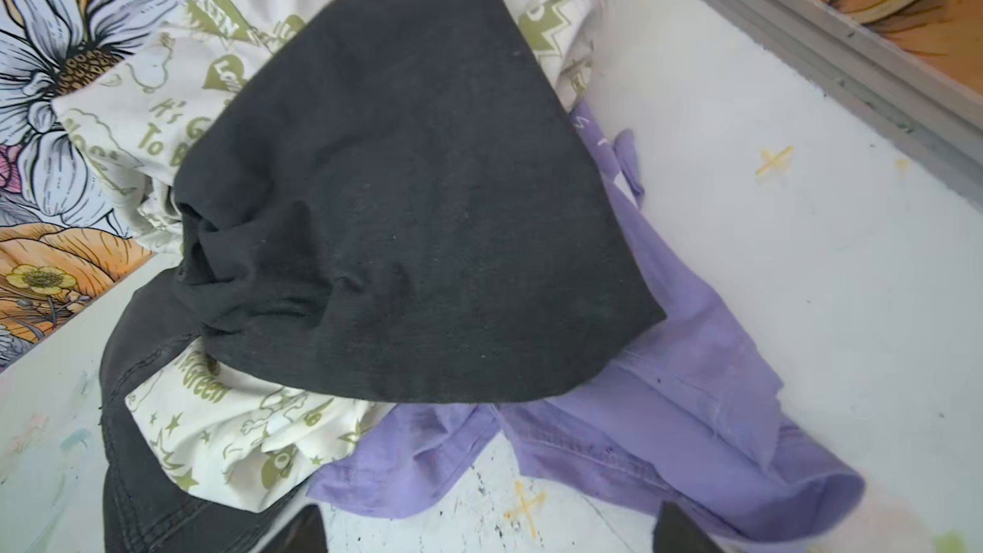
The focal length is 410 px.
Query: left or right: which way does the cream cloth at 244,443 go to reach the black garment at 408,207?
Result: right
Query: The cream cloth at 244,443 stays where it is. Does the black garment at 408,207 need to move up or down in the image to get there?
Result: down
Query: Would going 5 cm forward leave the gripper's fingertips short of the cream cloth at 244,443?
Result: yep
